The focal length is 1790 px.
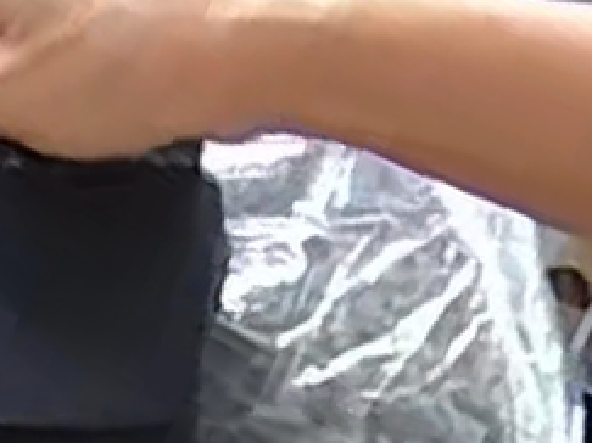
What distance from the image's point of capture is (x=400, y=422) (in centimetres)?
48.1

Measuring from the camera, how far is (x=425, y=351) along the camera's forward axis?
0.49 m

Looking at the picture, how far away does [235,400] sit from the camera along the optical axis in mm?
486

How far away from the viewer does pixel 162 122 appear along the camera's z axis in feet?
1.41

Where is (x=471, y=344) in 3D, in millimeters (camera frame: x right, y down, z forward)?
(48, 33, 492)

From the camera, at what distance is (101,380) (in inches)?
17.63

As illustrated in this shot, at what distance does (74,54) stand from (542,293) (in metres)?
0.16

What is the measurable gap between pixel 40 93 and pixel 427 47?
0.310 ft

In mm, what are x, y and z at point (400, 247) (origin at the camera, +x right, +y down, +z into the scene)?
(30, 7, 514)

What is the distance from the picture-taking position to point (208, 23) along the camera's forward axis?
0.41m

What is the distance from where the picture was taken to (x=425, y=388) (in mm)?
486

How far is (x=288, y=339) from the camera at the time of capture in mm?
494

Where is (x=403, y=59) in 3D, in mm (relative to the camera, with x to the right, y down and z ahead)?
(24, -37, 408)

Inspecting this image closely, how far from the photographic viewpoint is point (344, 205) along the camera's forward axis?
52.4 cm
